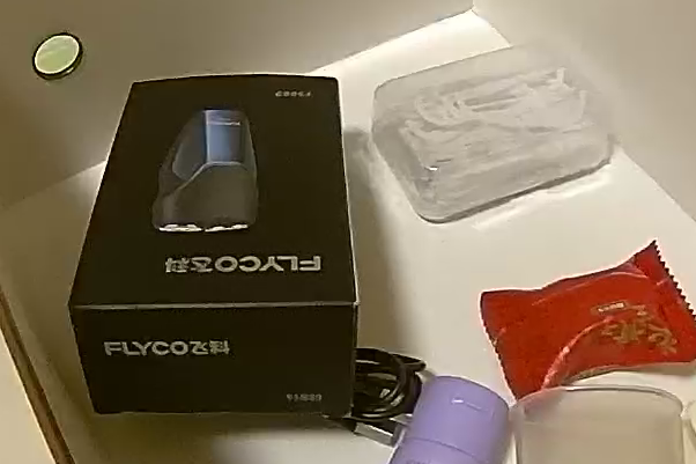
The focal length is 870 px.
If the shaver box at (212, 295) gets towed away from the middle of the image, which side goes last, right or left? Right
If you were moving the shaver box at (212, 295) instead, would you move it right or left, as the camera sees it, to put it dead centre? Right
